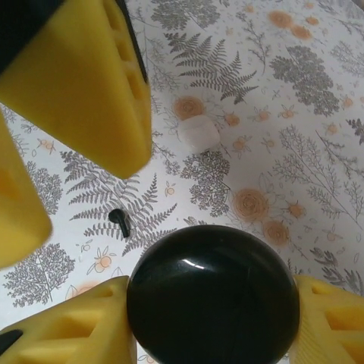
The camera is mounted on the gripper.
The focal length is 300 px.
Input: Distance of the small white charging case at <199, 134> relative to the glossy black round disc at <213, 300> (mm)?
Output: 294 mm
Input: How much distance separates the camera from the small white charging case at <199, 134> (mm)?
Output: 353 mm
Input: distance camera the glossy black round disc at <213, 300>
I need it in mm.
Output: 72 mm
Input: how far between the point at <59, 308> and the point at <239, 233>
I need it in mm.
Output: 49 mm
